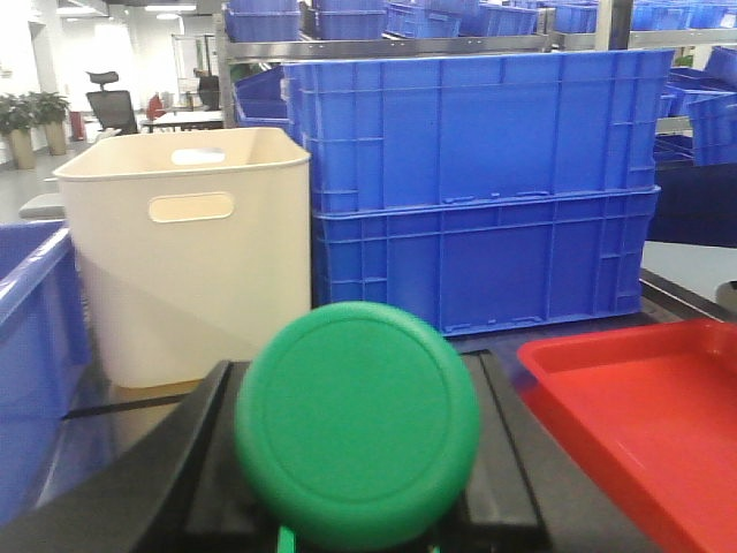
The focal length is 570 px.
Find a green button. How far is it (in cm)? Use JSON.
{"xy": [357, 409], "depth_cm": 8.1}
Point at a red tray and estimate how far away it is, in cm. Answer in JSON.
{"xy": [638, 402], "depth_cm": 54.7}
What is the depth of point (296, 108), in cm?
66.6
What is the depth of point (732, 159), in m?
0.95
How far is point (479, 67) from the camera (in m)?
0.60
